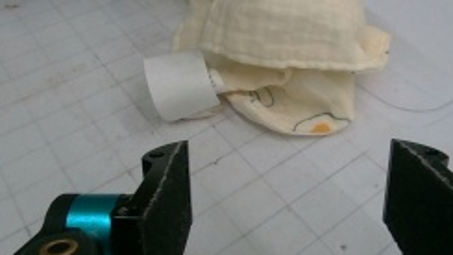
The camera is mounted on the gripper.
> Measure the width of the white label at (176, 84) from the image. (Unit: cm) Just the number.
2.9
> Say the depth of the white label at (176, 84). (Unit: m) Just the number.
0.197
